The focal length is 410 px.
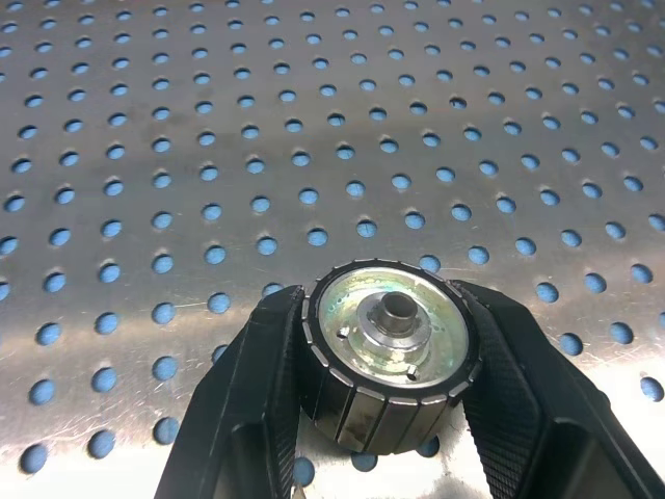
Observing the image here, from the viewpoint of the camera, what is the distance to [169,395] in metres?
0.108

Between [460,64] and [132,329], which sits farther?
[460,64]

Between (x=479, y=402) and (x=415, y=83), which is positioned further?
(x=415, y=83)

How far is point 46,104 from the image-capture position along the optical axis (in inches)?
6.58

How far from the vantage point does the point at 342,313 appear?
0.085 meters

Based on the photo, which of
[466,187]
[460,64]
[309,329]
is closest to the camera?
[309,329]

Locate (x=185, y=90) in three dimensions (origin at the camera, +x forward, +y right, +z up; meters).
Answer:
(0.172, -0.060, 0.067)

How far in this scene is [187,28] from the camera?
0.635 ft

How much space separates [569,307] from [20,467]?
15.6cm

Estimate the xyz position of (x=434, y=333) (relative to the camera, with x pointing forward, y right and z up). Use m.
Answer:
(0.084, 0.022, -0.017)

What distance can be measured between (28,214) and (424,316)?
0.446ft

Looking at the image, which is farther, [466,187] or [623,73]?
[623,73]

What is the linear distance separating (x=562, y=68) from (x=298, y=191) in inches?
5.52

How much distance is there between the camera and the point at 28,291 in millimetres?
123

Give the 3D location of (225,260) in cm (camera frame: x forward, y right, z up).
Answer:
(13.1, -3.2, -0.3)

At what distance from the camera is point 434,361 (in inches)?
3.14

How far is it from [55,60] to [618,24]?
0.271 meters

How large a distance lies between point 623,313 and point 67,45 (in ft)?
0.817

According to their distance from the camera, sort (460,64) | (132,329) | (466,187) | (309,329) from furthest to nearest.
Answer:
(460,64), (466,187), (132,329), (309,329)

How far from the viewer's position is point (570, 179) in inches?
6.02

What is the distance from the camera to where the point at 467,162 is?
155 mm

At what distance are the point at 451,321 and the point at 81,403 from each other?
0.096 metres

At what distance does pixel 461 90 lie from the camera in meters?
0.176
